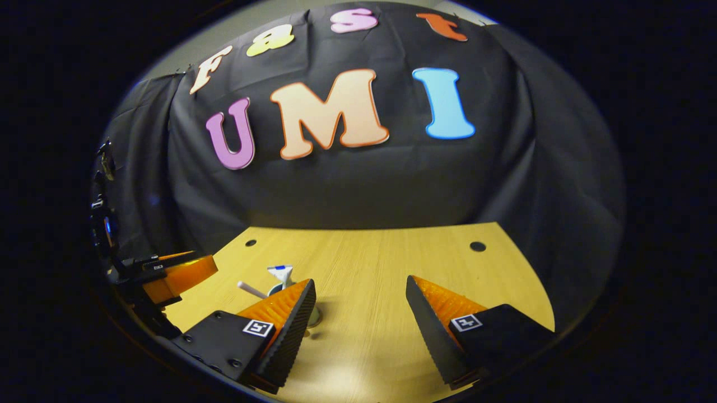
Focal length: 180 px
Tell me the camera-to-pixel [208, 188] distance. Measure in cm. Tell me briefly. Approximately 57 centimetres.
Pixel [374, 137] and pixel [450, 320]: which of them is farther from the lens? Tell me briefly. Pixel [374, 137] is the farther one.
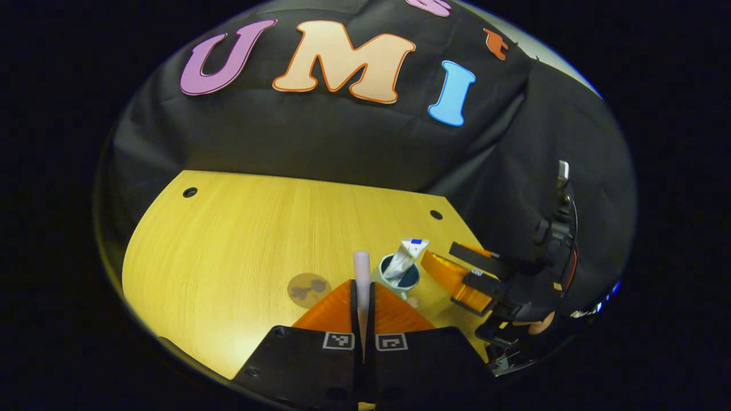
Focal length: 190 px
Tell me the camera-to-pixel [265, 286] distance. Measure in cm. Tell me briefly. Approximately 29 centimetres.
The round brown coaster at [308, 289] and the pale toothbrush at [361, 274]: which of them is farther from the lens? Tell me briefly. The round brown coaster is the farther one.
